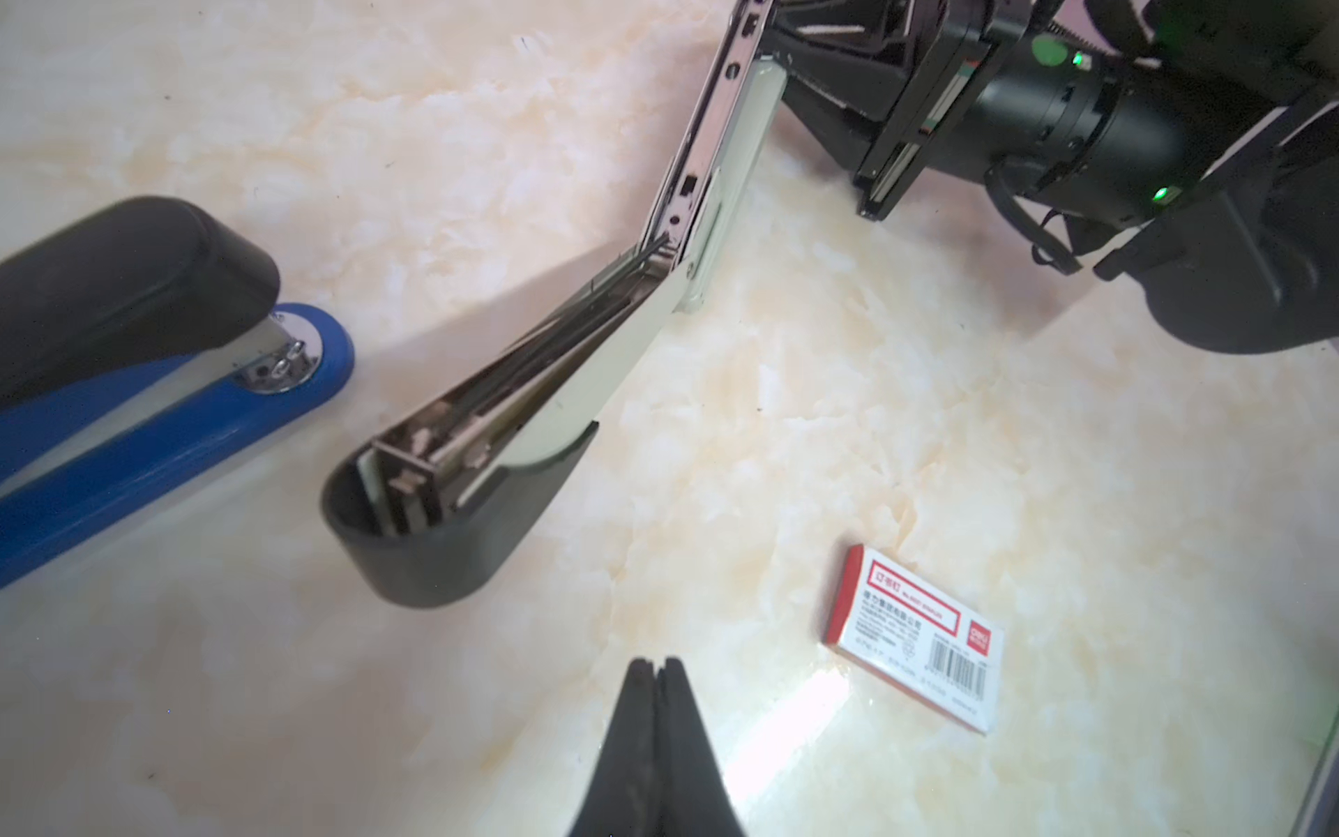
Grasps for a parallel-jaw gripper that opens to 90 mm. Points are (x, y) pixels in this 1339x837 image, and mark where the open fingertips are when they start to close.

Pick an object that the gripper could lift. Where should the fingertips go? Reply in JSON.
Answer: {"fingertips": [[893, 722], [926, 561]]}

